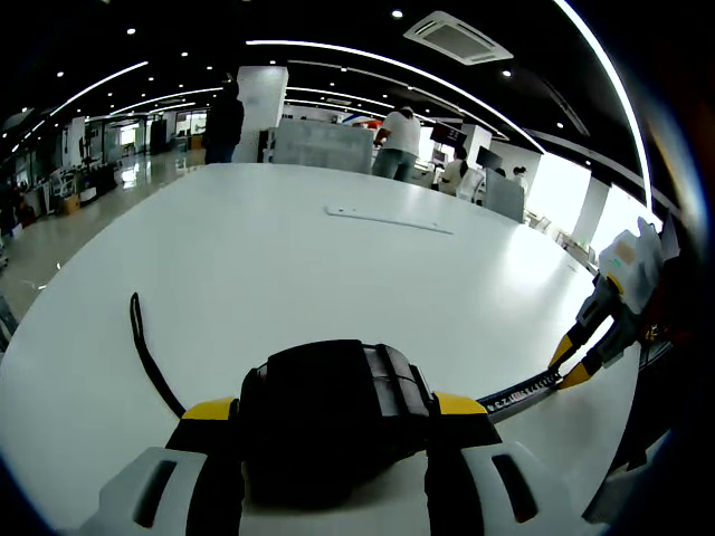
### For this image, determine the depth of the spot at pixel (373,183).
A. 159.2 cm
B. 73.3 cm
B

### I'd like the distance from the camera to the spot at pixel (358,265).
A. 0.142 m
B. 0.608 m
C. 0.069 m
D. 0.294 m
D

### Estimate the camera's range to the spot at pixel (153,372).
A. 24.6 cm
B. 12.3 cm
B

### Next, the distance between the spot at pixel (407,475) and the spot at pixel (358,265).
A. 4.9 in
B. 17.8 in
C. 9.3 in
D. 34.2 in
C

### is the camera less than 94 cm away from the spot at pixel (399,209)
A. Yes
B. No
A

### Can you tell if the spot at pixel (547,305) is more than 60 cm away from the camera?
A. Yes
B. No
B

